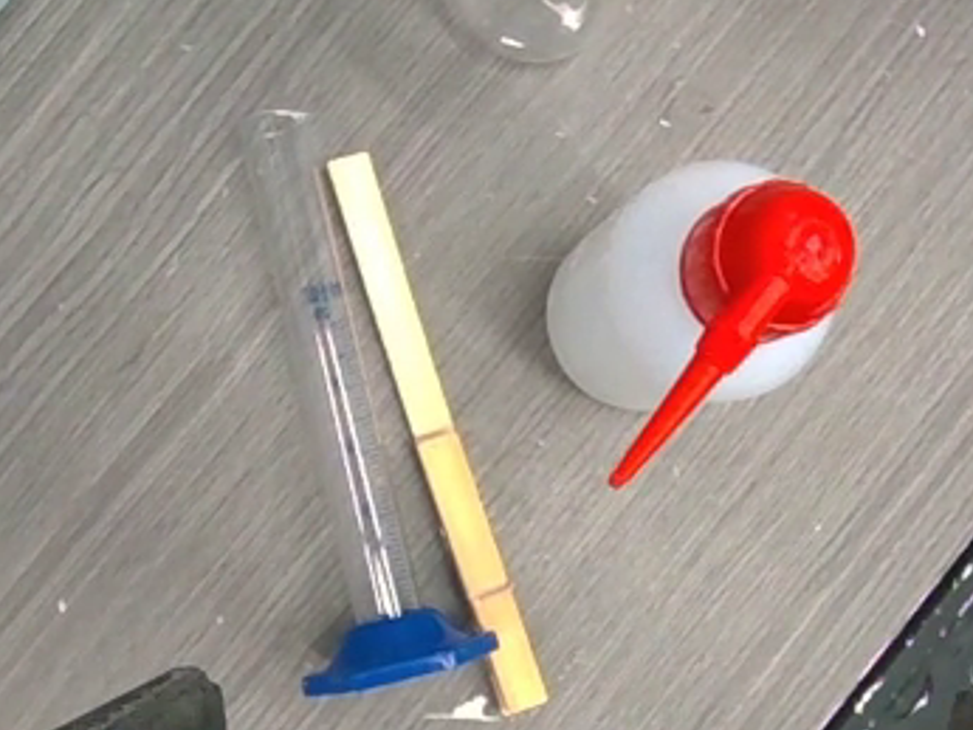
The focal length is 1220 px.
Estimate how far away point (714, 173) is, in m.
0.291
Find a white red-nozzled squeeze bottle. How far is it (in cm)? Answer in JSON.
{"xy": [698, 286], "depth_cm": 26.8}
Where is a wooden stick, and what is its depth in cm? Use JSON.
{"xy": [466, 525], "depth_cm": 37.0}
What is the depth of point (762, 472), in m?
0.406
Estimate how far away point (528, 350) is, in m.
0.387
